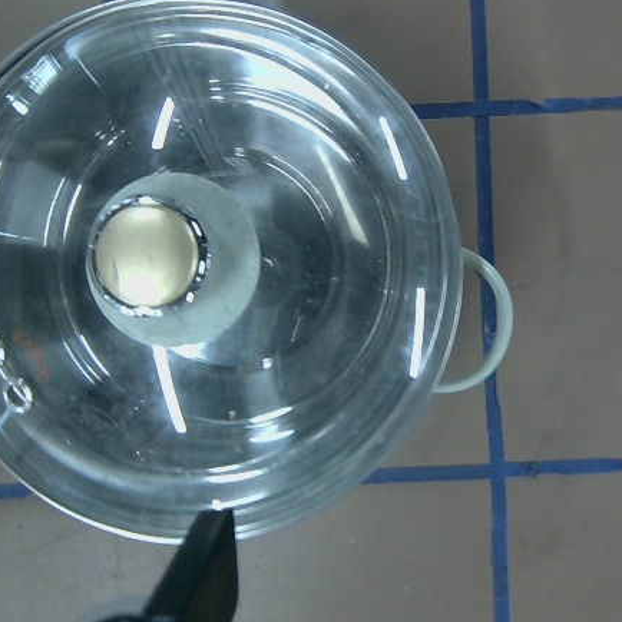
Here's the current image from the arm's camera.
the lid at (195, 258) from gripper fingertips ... 5.2 inches
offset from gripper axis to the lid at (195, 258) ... left 3.2 inches, then up 2.2 inches
